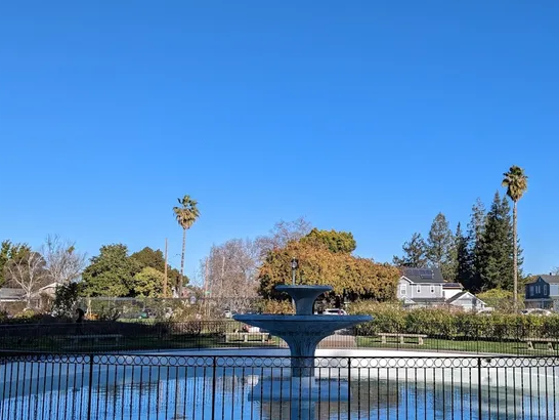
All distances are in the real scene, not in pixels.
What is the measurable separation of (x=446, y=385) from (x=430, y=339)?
14.7m

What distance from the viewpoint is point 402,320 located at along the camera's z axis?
3185 centimetres

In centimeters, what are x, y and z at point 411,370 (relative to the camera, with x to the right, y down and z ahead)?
(425, 519, 1842)

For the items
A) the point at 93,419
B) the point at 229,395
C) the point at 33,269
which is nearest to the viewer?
the point at 93,419

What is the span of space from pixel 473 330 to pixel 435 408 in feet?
61.1

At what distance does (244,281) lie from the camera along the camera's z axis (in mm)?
75468

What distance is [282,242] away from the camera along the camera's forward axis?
2838 inches

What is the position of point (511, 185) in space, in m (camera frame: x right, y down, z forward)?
(21.41, -2.19, 52.57)

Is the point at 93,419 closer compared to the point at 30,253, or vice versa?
the point at 93,419

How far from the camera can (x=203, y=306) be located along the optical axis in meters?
40.8

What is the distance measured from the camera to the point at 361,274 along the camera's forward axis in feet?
153

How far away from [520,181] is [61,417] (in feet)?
161

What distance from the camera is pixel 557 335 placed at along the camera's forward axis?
24.9 meters

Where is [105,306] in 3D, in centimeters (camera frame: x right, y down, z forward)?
(-1353, 762, 4612)

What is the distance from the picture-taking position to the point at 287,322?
14.2 m

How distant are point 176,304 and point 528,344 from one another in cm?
2557

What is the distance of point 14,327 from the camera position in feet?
66.6

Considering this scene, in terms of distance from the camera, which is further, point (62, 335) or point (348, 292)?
point (348, 292)

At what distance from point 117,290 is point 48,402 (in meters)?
57.2

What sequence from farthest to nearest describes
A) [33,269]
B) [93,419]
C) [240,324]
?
[33,269]
[240,324]
[93,419]

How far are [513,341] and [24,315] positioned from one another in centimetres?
2502

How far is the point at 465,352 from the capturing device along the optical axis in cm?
2238

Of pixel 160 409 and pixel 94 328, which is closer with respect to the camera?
pixel 160 409
